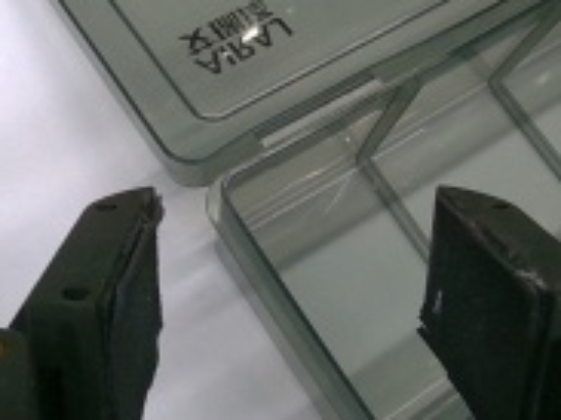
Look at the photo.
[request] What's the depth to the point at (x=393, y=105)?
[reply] The camera is 0.155 m from the point at (x=393, y=105).
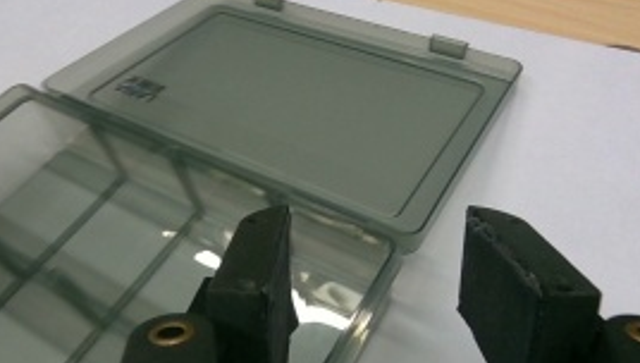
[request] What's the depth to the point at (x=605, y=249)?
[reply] The camera is 0.202 m from the point at (x=605, y=249).
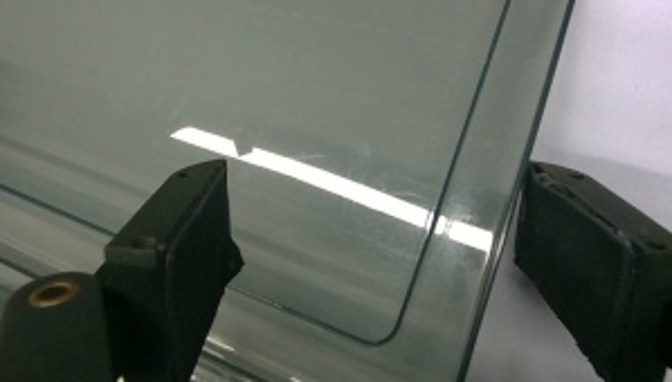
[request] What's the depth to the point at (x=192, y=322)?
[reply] The camera is 0.074 m from the point at (x=192, y=322).
